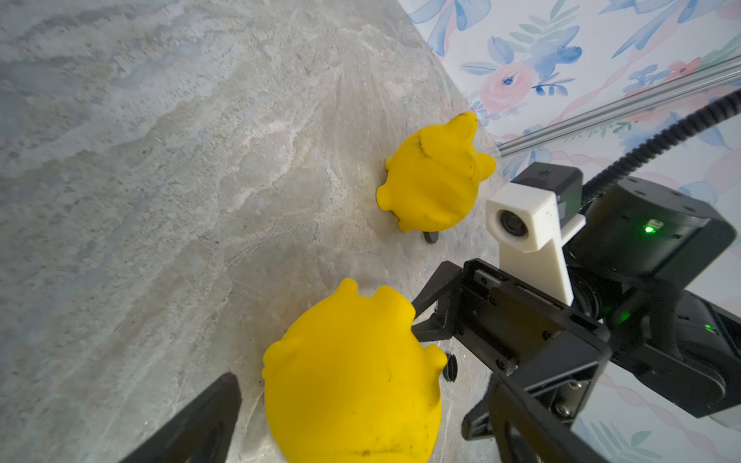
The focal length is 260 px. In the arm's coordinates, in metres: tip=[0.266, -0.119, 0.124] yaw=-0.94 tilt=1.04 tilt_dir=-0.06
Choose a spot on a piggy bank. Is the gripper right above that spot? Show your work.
Piggy bank: pixel (436, 168)
Spot straight below the gripper: (238, 351)
Offset right in the image: about 0.139 m
Offset up in the image: about 0.149 m
Image right, in the arm's axes = (cos(yaw), sin(yaw)) = (cos(-0.94), sin(-0.94)) = (0.590, -0.808)
Image up, in the arm's axes = (-sin(yaw), cos(yaw)) = (0.808, 0.590)
Move = offset right * image right + offset up * image up = 0.139 * (0.590, -0.808) + 0.149 * (0.808, 0.590) = (0.202, -0.024) m
Goal = tip + move = (0.266, -0.119) + (0.202, -0.024) = (0.468, -0.143) m
Distance to move = sqrt(0.202^2 + (-0.024)^2) = 0.203 m
Lined up (within 0.02 m)? 0.203 >= 0.02, so no
